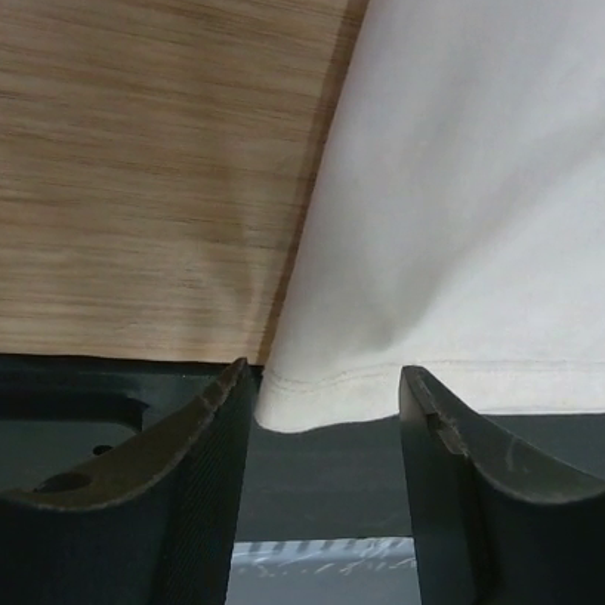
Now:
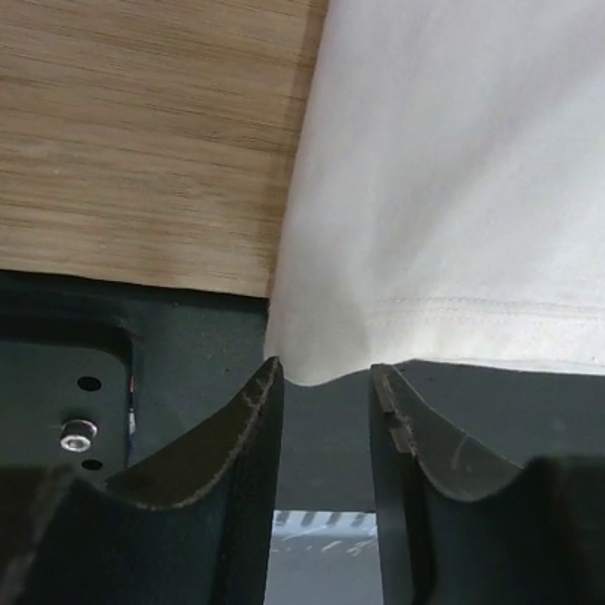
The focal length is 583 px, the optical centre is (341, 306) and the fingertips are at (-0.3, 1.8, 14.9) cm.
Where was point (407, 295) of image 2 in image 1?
[397, 360]
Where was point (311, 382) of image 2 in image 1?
[301, 429]
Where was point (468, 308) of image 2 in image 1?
[451, 368]
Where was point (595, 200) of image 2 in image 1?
[566, 277]
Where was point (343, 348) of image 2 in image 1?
[335, 405]
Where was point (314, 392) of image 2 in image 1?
[305, 439]
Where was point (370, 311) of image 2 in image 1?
[361, 374]
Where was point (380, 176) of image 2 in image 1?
[375, 266]
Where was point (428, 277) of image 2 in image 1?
[416, 345]
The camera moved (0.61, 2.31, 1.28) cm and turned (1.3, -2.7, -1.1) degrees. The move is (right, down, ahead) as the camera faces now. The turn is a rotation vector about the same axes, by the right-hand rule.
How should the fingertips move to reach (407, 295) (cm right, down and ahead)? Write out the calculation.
Match in image 1: (397, 360)
Lens distortion: small
Corrected for the turn = (397, 360) rotated by (-1.3, 2.7, 1.1) degrees = (424, 375)
Shift in y = 375 - 295 = 80 px
Pixels from centre = 375 - 306 = 69 px
Depth = (focal length * move down - pixels from centre * move ahead) / shift = (583 * 2.31 - 69 * 1.28) / 80 = (1346.73 - 88.32) / 80 = 1258.41 / 80 = 15.7 cm
Right of the camera = (x - centre x) * depth / focal length = (407 - 341) * 15.7 / 583 = 1.8 cm
Down from the camera = (y - centre y) * depth / focal length = (295 - 306) * 15.7 / 583 = -0.3 cm
From the fingertips = (right, down, depth) - fingertips = (1.8, -0.3, 15.7) - (-0.3, 1.8, 14.9) = (2.1, -2.1, 0.8) cm
Between the fingers? no
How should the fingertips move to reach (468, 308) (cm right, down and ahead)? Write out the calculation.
Match in image 1: (451, 368)
Lens distortion: small
Corrected for the turn = (451, 368) rotated by (-1.3, 2.7, 1.1) degrees = (479, 385)
Shift in y = 385 - 308 = 77 px
Pixels from centre = 385 - 306 = 79 px
Depth = (focal length * move down - pixels from centre * move ahead) / shift = (583 * 2.31 - 79 * 1.28) / 77 = (1346.73 - 101.12) / 77 = 1245.61 / 77 = 16.2 cm
Right of the camera = (x - centre x) * depth / focal length = (468 - 341) * 16.2 / 583 = 3.5 cm
Down from the camera = (y - centre y) * depth / focal length = (308 - 306) * 16.2 / 583 = 0.1 cm
From the fingertips = (right, down, depth) - fingertips = (3.5, 0.1, 16.2) - (-0.3, 1.8, 14.9) = (3.8, -1.7, 1.3) cm
Between the fingers? no
